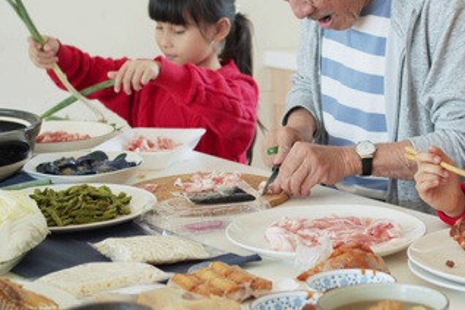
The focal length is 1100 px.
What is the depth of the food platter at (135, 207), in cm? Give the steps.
Endpoints: (23, 190), (157, 201)
Actual size ≈ 25.6 cm
Size in pixels = √((157 − 23)² + (201 − 190)²) = 134 px
Depth = focal length × actual size ÷ size in pixels = 1100 × 25.6 ÷ 134 = 210.1 cm
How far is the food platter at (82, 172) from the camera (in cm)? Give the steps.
Endpoints: (23, 166), (140, 166)
Actual size ≈ 25.2 cm
Size in pixels = 140 − 23 = 117 px
Depth = focal length × actual size ÷ size in pixels = 1100 × 25.2 ÷ 117 = 236.9 cm
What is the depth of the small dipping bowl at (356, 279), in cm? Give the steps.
Endpoints: (305, 284), (388, 273)
Actual size ≈ 11.2 cm
Size in pixels = √((388 − 305)² + (284 − 273)²) = 84 px
Depth = focal length × actual size ÷ size in pixels = 1100 × 11.2 ÷ 84 = 146.7 cm
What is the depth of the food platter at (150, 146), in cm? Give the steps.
Endpoints: (95, 148), (195, 148)
Actual size ≈ 24.5 cm
Size in pixels = 195 − 95 = 100 px
Depth = focal length × actual size ÷ size in pixels = 1100 × 24.5 ÷ 100 = 269.5 cm
